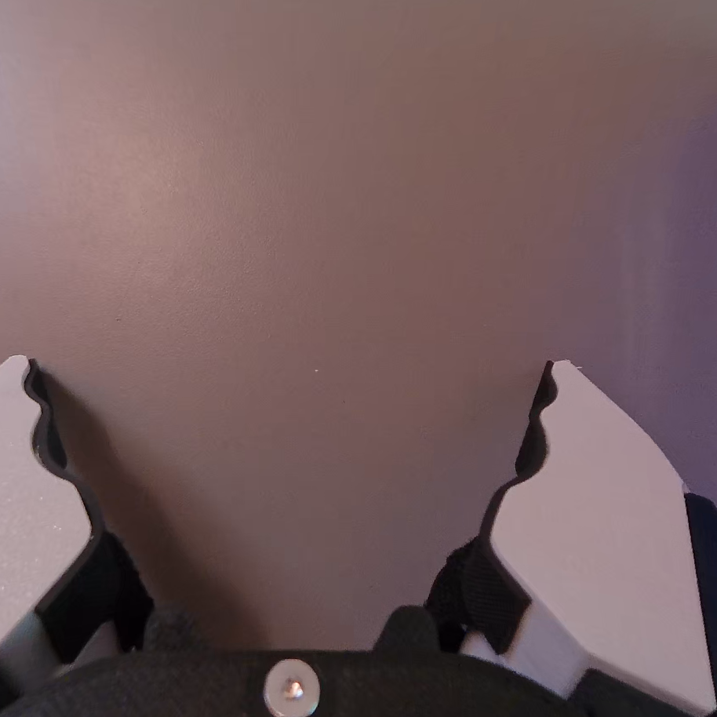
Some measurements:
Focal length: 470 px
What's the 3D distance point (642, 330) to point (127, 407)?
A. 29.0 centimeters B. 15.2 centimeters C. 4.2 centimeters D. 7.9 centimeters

B.

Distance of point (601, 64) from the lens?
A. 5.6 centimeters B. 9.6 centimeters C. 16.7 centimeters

C.

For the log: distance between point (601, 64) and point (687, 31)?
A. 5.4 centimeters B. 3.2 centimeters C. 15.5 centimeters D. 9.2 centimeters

B.

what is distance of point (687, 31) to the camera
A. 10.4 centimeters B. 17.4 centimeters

B.

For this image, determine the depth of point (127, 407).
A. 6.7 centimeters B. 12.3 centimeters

B.

